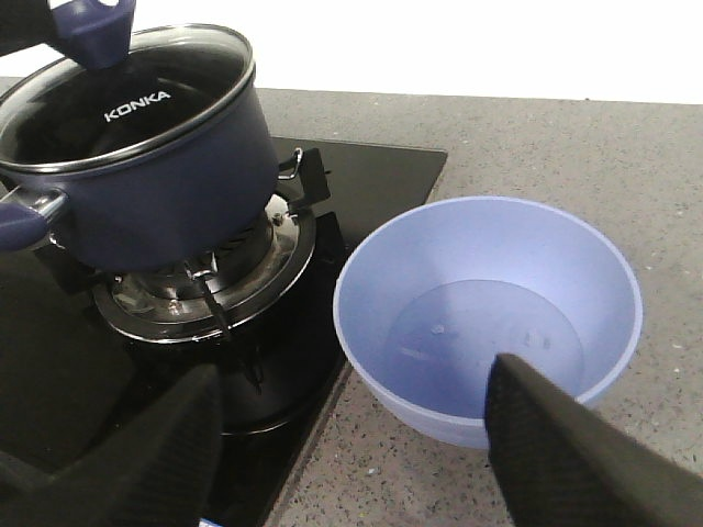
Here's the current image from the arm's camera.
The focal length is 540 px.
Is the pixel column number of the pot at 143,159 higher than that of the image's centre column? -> no
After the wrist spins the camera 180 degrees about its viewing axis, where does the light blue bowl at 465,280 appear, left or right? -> left
